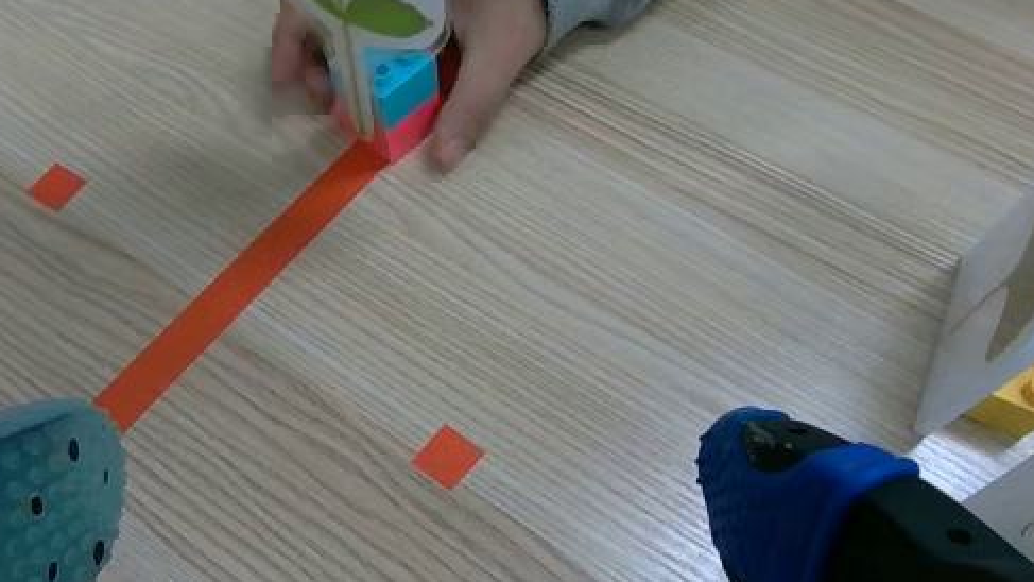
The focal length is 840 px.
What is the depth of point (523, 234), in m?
0.353
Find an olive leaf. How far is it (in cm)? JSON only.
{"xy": [374, 11], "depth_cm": 29.6}
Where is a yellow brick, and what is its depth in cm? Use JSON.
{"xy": [1020, 408], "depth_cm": 29.6}
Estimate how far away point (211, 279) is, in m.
0.344
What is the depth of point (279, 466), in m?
0.311
